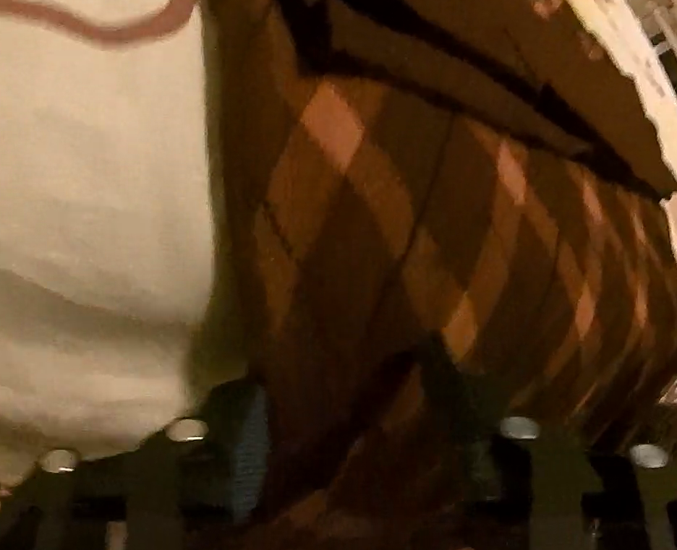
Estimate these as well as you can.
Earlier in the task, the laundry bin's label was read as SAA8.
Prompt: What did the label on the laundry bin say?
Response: SAA8

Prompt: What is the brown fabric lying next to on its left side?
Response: It is next to a pale, cream-coloured area that looks like cloth.

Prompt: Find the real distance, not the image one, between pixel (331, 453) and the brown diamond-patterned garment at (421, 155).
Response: The distance is about 96 mm.

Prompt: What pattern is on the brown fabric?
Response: It has an argyle-style pattern of lighter orange-brown and pinkish diamonds.

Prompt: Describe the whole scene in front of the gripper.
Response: A brown garment-like piece of fabric with a diamond pattern and dark bands fills much of the view, beside a pale cream area on the left. A pinkish cord-like strip curves across the top left. The dark gripper parts with shiny round fasteners are along the bottom.

